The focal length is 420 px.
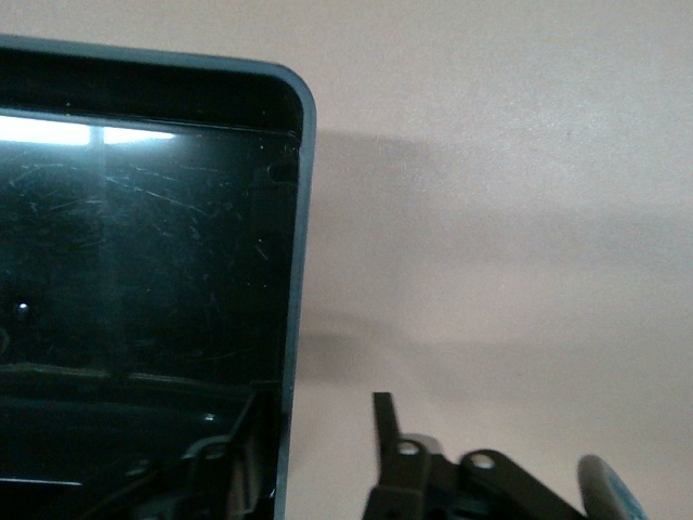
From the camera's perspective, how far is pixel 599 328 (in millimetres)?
237

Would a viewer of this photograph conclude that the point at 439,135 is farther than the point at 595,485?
Yes

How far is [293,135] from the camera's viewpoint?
0.195 metres

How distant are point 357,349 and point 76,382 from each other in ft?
0.498

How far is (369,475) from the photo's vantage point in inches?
9.67

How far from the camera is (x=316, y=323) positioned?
0.230 m

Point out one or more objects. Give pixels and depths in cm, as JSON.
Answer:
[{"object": "box wall", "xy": [300, 217], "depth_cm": 11.6}]

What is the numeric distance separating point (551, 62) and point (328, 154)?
121 mm

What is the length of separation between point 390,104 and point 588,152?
0.351 feet

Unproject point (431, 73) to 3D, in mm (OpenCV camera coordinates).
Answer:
(41, -94, 208)

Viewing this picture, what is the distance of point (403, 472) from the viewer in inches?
4.05

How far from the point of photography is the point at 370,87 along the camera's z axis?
0.208m

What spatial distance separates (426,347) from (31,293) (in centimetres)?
21.0

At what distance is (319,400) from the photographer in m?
0.239

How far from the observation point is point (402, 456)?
0.369ft

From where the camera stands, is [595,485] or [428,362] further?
[428,362]

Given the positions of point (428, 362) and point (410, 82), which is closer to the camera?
point (410, 82)

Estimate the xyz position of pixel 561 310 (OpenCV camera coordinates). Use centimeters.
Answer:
(11.9, 2.7, 23.4)
